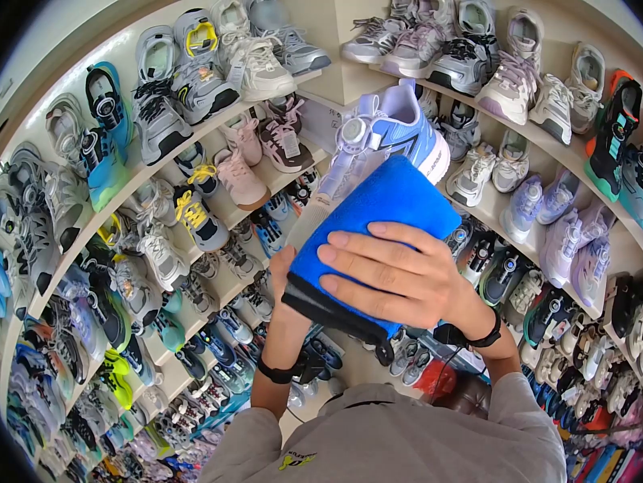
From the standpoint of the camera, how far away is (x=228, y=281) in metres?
0.811

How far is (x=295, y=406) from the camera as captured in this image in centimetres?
125.4

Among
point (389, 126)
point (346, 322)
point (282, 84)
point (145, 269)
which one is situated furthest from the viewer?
point (145, 269)

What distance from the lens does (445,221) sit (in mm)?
191

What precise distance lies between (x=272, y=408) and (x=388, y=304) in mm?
350

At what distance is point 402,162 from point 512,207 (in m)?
0.536

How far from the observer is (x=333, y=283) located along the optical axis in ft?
0.606

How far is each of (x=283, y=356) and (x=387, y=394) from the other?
1.036 ft

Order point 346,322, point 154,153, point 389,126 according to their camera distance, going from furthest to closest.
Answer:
point 154,153 → point 389,126 → point 346,322

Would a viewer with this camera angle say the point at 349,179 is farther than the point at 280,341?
No

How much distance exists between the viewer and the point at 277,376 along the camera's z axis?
1.158 ft

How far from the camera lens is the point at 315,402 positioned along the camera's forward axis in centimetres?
125.2

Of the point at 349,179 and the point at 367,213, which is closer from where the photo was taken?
the point at 367,213

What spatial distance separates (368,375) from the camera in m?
1.387

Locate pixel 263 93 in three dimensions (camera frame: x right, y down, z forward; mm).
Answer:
(-108, -267, 381)

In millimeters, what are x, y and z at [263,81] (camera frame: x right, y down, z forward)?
(-110, -293, 376)

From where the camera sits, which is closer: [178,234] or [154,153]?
[154,153]

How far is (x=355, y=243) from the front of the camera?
18.4cm

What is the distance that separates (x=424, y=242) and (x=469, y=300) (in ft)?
0.399

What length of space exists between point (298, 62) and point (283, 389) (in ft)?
2.042

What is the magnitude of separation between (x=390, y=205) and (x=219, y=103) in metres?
0.340

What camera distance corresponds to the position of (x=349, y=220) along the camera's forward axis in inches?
7.44

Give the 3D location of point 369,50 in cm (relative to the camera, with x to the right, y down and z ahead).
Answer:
(10.1, -43.6, 42.9)
